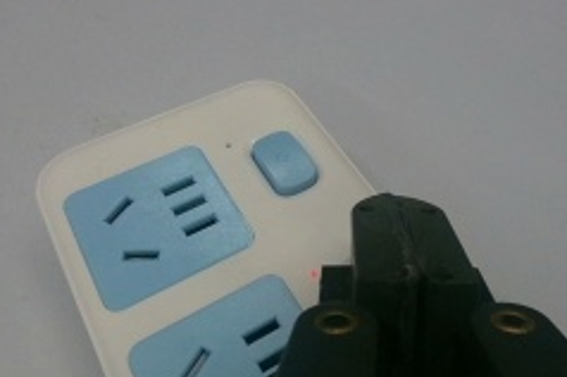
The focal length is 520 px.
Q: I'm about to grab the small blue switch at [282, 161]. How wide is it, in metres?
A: Approx. 0.012 m.
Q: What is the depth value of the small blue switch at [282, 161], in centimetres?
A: Approx. 12.8 cm.
